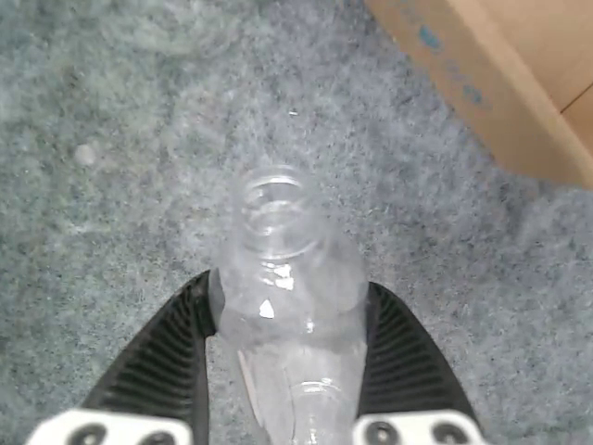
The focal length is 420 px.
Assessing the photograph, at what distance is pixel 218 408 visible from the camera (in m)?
0.19

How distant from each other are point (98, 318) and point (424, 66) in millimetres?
167

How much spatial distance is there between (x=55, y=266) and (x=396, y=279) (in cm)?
14.4

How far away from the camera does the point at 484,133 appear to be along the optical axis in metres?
0.16

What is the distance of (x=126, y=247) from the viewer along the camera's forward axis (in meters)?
0.17

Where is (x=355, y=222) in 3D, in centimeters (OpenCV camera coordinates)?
(2.6, 0.1, 17.5)

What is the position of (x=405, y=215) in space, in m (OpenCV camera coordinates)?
(0.047, -0.002, 0.175)

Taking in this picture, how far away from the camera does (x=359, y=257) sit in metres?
0.18

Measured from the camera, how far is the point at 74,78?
15.7 cm

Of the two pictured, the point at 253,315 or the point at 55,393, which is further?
the point at 55,393

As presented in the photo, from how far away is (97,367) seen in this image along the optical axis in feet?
0.61

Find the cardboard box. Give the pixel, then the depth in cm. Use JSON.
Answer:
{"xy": [463, 80], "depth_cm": 13.7}

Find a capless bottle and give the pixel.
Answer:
[278, 232]

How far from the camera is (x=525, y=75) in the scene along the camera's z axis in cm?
11.6

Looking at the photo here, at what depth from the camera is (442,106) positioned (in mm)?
164

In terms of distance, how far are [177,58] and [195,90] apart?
0.01 metres

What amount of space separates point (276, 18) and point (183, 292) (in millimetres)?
104
